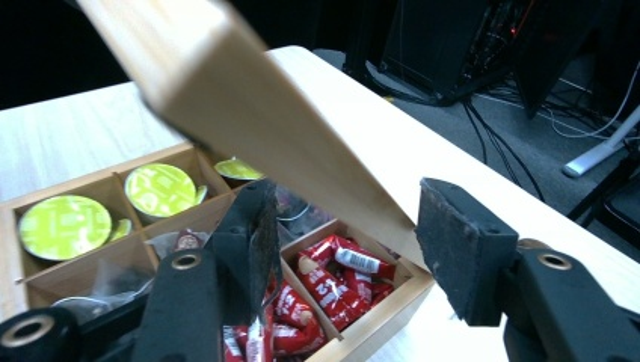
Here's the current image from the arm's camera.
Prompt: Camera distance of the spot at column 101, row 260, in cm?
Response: 22cm.

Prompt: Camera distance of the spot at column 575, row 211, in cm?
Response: 83cm.

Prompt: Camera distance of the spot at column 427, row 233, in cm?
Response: 9cm.

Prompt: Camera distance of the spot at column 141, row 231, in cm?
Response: 23cm.

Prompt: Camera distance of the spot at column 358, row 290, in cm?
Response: 23cm.

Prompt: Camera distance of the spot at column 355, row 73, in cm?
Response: 170cm.

